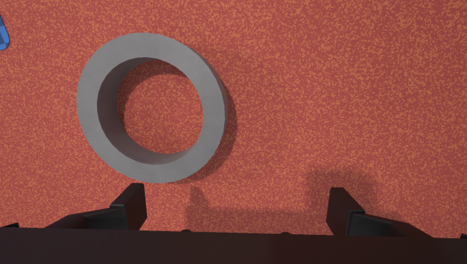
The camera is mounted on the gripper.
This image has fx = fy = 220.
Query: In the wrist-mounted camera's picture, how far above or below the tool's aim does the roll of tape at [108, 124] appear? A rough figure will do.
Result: 0.04 meters up
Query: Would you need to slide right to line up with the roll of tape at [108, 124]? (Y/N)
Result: N
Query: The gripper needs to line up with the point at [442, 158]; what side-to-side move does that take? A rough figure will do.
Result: 0.16 meters to the right
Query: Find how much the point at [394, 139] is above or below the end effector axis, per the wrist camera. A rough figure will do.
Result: 0.02 meters up
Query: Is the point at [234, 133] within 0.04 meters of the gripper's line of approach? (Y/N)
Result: Y
